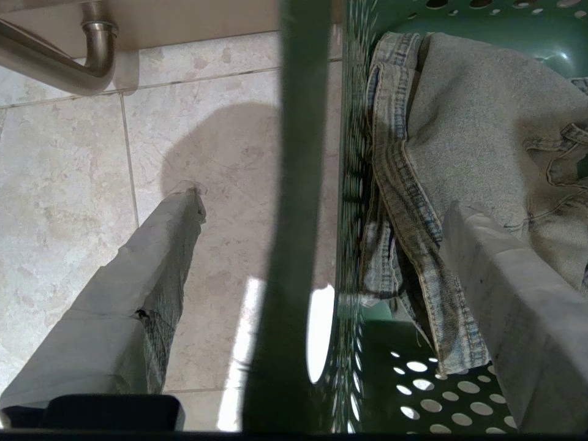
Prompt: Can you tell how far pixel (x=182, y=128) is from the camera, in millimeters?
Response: roughly 441mm

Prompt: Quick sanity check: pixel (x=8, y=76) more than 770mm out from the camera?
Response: no

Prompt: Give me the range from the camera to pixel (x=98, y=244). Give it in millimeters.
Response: roughly 452mm

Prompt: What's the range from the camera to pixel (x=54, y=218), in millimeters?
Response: roughly 455mm

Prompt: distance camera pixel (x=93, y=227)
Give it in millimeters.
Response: roughly 451mm

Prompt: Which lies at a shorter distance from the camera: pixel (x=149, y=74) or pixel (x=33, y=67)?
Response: pixel (x=33, y=67)

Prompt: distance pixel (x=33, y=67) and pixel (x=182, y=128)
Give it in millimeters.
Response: roughly 177mm

